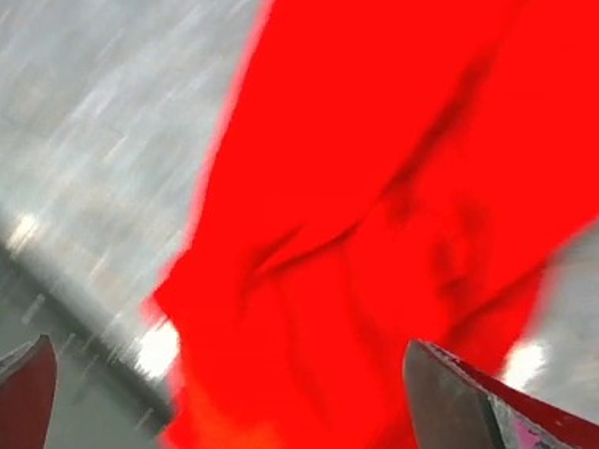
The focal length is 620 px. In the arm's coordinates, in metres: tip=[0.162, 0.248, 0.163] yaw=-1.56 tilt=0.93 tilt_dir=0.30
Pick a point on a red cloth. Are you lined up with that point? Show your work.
Red cloth: pixel (482, 62)
Where the gripper would land if lowered straight down: (335, 321)
Gap right in the picture: about 0.060 m
Gap up in the picture: about 0.110 m
Picture right, in the arm's axes = (cos(yaw), sin(yaw)) = (cos(-1.56), sin(-1.56)) = (0.011, -1.000)
Picture up, in the arm's axes = (-sin(yaw), cos(yaw)) = (1.000, 0.011)
Move = gap right * picture right + gap up * picture up = 0.060 * (0.011, -1.000) + 0.110 * (1.000, 0.011) = (0.111, -0.059) m
Goal = tip + move = (0.162, 0.248) + (0.111, -0.059) = (0.273, 0.189) m
Distance to move = sqrt(0.111^2 + (-0.059)^2) = 0.126 m
Lined up (within 0.02 m)? 0.126 >= 0.02, so no
